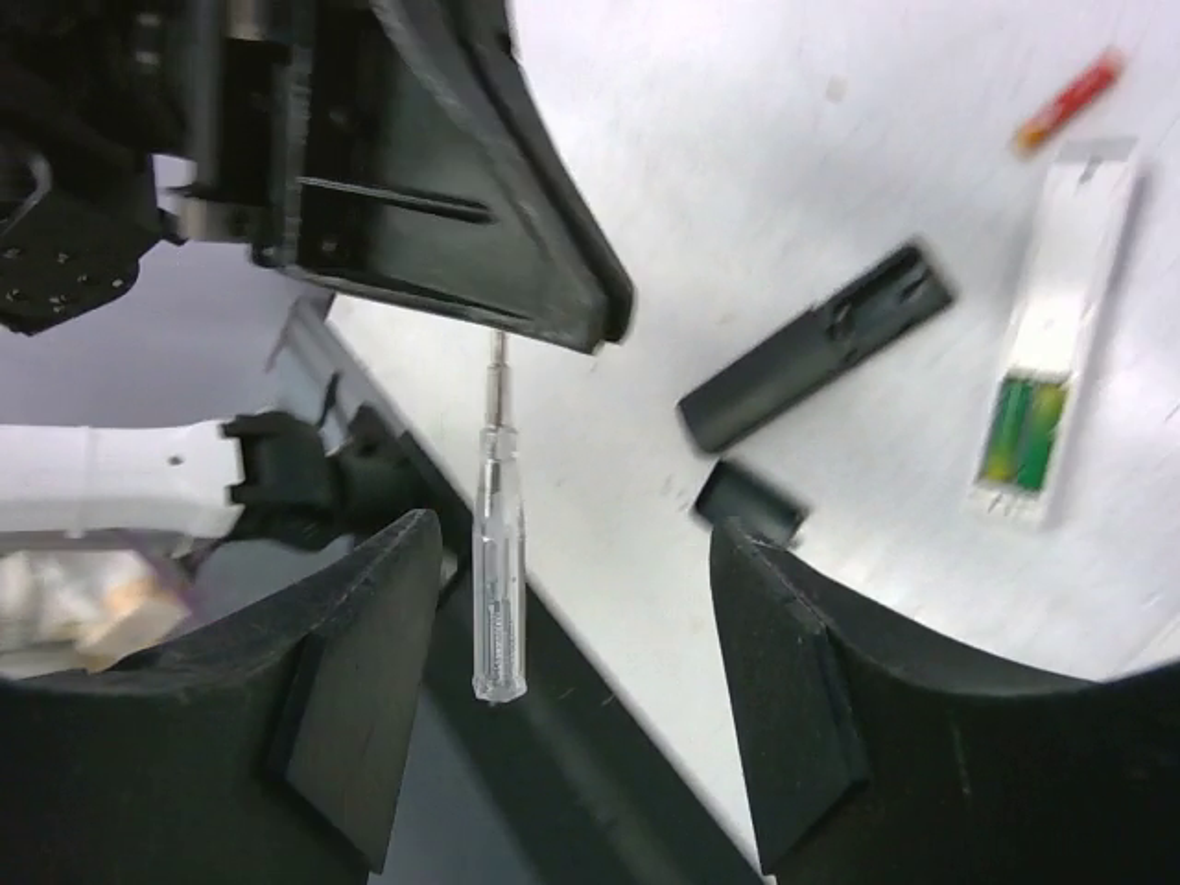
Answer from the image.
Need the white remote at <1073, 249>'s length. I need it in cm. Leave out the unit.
16.0
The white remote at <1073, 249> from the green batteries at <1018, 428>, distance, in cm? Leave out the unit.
7.4
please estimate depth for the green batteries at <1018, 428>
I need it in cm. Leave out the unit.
28.7
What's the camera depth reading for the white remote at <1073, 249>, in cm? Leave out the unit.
28.4
